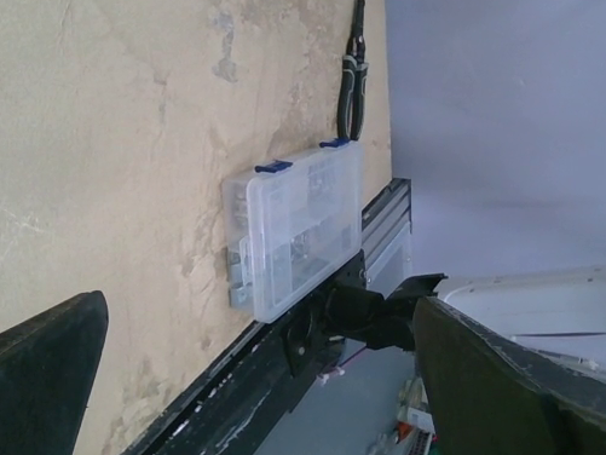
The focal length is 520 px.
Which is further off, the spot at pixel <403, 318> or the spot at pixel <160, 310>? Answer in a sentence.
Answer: Ranking the spot at pixel <403, 318> and the spot at pixel <160, 310> by depth, the farther comes out as the spot at pixel <403, 318>.
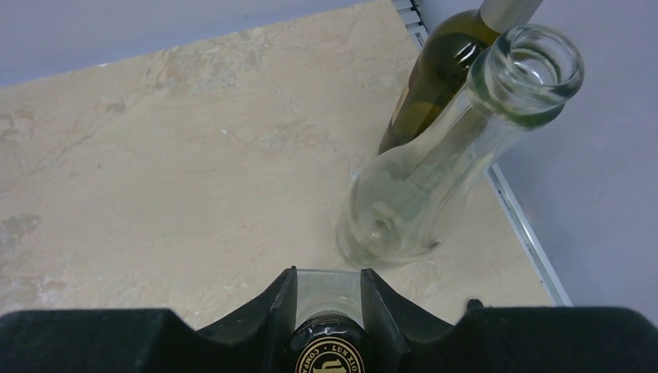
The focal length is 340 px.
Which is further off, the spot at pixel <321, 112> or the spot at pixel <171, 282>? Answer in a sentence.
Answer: Ranking the spot at pixel <321, 112> and the spot at pixel <171, 282> by depth, the farther comes out as the spot at pixel <321, 112>.
